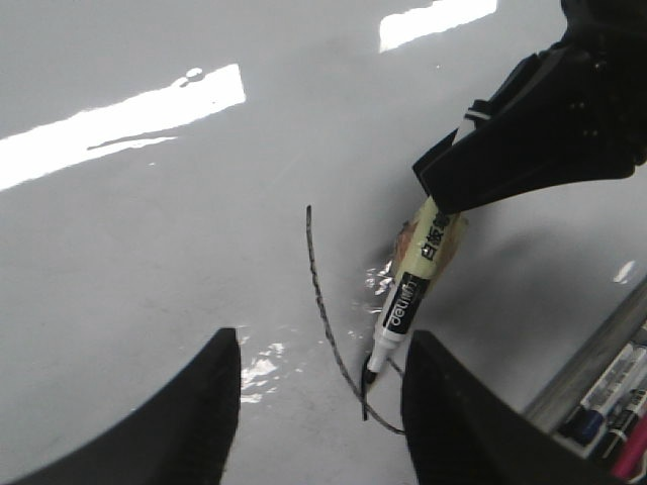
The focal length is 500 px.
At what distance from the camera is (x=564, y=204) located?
345mm

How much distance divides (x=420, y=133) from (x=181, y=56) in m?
0.142

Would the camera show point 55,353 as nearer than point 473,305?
Yes

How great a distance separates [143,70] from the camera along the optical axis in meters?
0.230

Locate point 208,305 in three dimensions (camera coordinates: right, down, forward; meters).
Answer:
(-0.050, 0.036, 0.216)

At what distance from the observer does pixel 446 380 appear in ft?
0.288

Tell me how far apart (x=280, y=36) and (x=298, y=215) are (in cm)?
10.1

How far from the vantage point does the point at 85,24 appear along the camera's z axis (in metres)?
0.223

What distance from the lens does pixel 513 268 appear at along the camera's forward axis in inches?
12.05

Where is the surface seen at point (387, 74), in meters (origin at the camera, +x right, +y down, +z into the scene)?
(0.038, -0.089, 0.301)

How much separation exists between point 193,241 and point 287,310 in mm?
53

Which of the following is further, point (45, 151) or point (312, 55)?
point (312, 55)

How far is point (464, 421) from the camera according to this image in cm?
7.6

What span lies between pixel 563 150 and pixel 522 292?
0.146 m

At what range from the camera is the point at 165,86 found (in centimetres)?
23.3

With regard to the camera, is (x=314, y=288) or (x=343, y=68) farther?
(x=343, y=68)

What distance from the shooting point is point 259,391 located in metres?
0.214

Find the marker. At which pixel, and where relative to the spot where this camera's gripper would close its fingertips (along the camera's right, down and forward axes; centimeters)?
(410, 299), offset (3.9, 0.1, 10.5)

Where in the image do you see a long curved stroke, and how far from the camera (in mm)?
(318, 296), 242 mm
